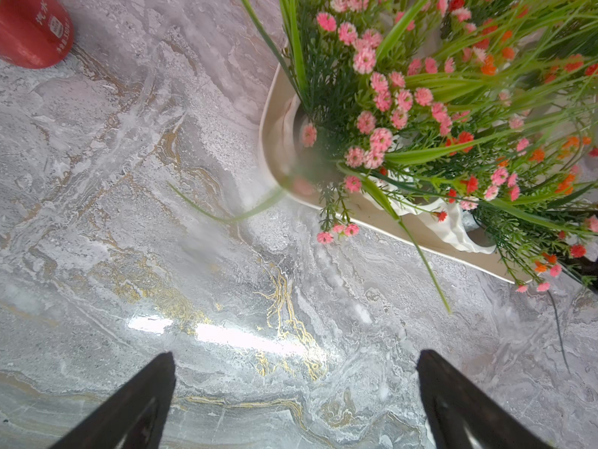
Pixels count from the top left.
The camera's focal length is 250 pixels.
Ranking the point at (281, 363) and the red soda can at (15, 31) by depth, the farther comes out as the point at (281, 363).
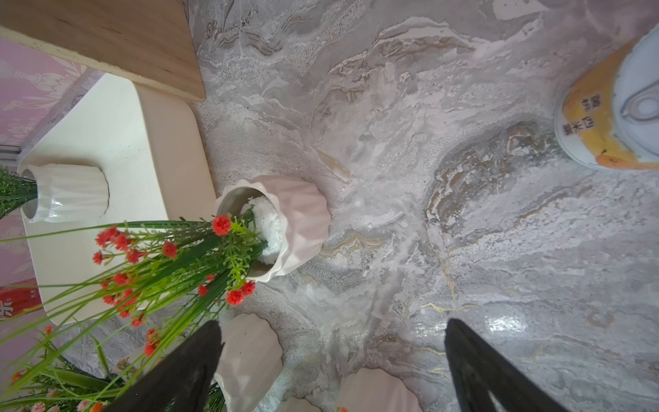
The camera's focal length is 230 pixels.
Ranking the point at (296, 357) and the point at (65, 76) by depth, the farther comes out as the point at (65, 76).
